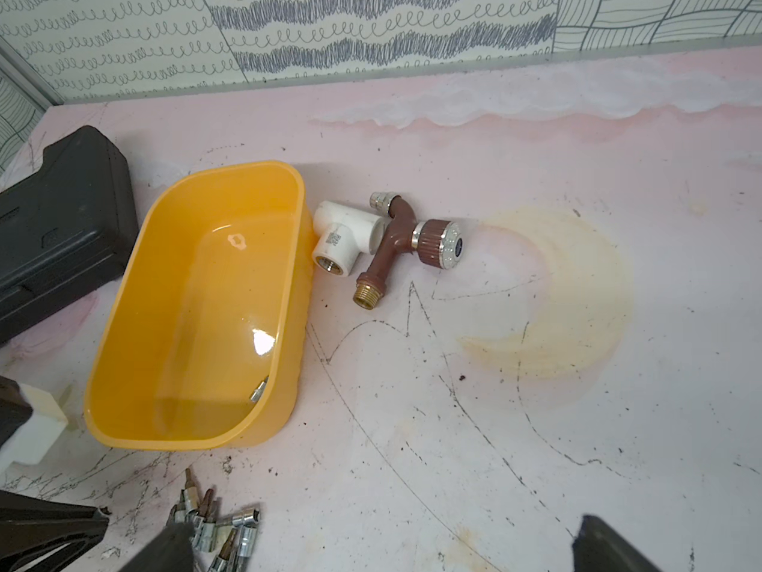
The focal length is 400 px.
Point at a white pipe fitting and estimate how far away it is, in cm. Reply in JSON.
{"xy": [350, 229], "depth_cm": 36.4}
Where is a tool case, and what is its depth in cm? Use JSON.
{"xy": [17, 251], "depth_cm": 41.2}
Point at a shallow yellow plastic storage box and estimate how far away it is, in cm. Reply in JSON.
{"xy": [210, 311], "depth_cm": 40.0}
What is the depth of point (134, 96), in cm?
64.1
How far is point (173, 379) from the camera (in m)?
0.38
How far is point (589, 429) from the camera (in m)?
0.28
